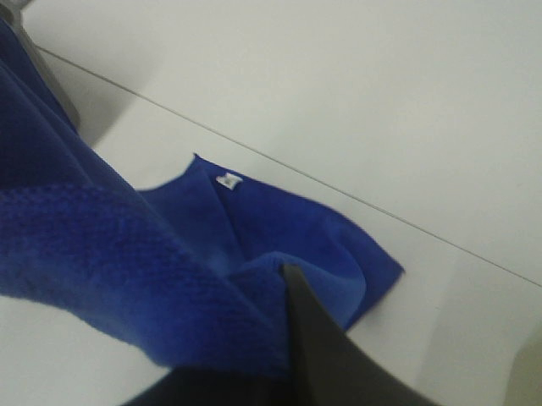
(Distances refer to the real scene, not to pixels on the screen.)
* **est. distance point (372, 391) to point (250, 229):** 49cm.
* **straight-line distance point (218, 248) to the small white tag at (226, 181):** 10cm.
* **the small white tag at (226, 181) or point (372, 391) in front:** Point (372, 391).
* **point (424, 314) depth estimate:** 51cm.
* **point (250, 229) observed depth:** 55cm.
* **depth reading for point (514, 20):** 70cm.
